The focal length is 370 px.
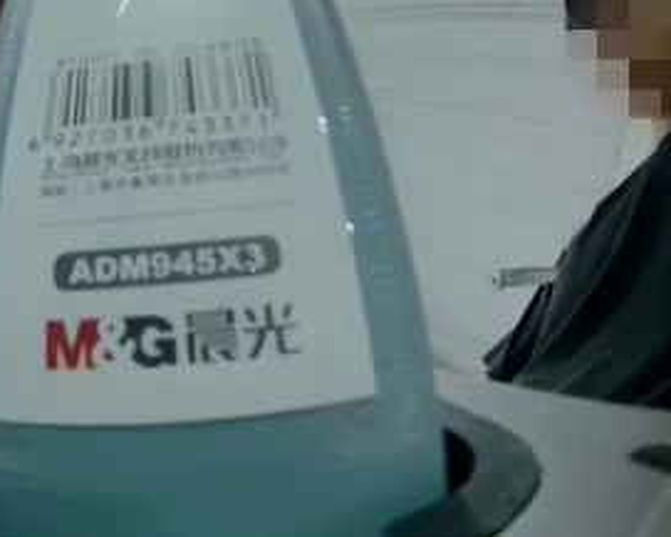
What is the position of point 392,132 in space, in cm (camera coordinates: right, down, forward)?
(46.4, -100.4, 277.5)

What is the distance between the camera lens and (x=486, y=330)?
424.8 centimetres

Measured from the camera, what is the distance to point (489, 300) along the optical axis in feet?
12.42

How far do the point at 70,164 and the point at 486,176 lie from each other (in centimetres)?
282.5

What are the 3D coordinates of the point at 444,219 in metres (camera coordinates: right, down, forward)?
(0.926, -0.394, 3.252)

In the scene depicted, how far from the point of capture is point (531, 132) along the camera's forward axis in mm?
2091

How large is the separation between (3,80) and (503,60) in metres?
2.27

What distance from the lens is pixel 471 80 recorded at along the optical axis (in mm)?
2022

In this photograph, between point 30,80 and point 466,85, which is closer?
point 30,80

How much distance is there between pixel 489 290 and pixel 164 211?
3.90 meters

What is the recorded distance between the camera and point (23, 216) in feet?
0.17

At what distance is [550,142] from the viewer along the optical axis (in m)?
2.07

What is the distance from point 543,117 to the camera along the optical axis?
6.423ft

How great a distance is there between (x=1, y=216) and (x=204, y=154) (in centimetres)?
4.1

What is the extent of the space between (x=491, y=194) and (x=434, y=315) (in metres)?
2.32

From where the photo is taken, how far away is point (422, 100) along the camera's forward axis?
2352 mm

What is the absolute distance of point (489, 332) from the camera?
424.3 centimetres

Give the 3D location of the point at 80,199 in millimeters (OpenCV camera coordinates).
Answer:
(-45, -11, 55)

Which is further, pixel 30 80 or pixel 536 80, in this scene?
pixel 536 80

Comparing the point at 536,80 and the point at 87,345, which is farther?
the point at 536,80

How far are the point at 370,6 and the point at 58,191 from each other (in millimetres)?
2428
